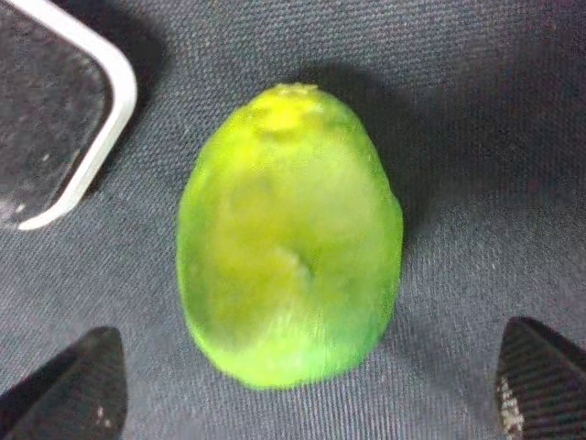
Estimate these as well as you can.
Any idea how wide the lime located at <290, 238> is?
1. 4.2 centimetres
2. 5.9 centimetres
2. 5.9 centimetres
